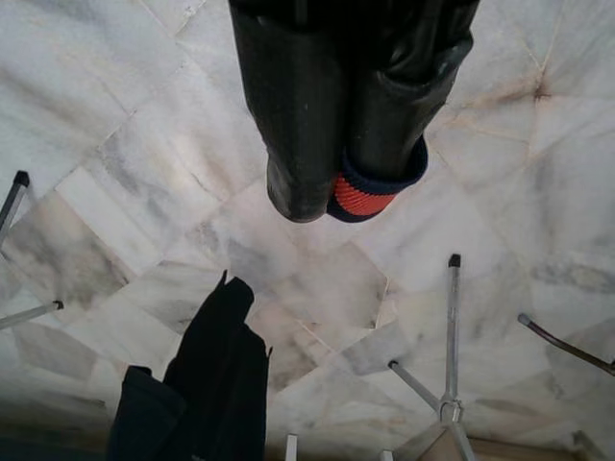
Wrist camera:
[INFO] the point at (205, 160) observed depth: 83.4 centimetres.
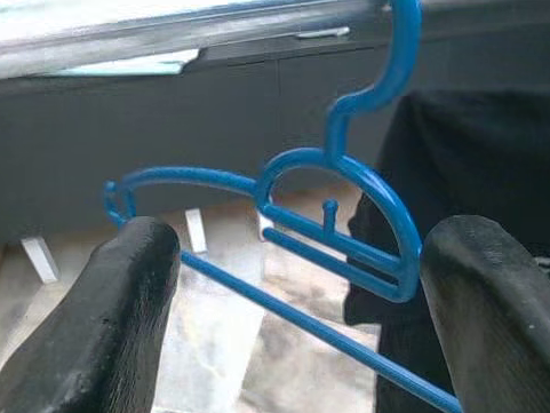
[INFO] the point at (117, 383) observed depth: 6.0 centimetres.
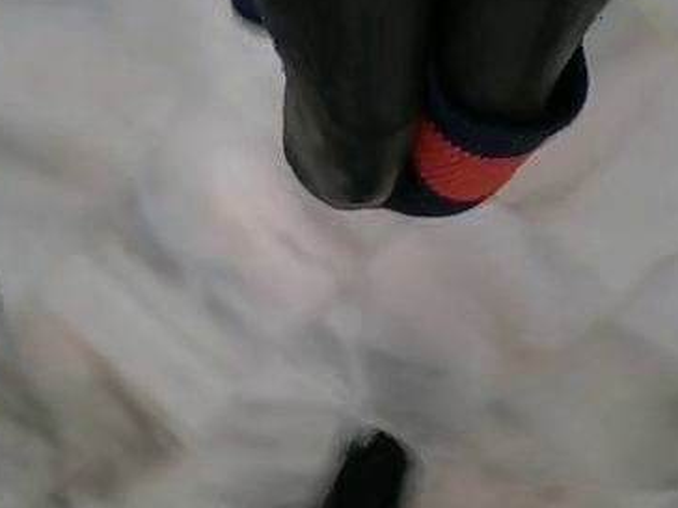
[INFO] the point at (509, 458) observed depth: 100.0 centimetres.
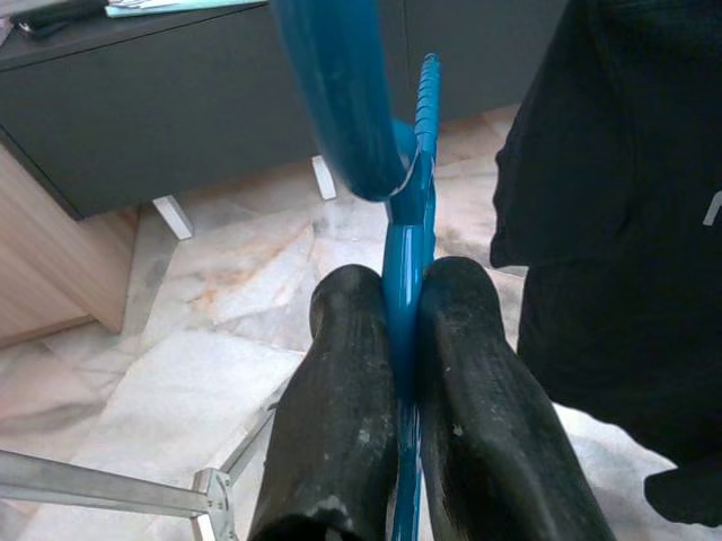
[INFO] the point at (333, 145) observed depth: 6.9 centimetres.
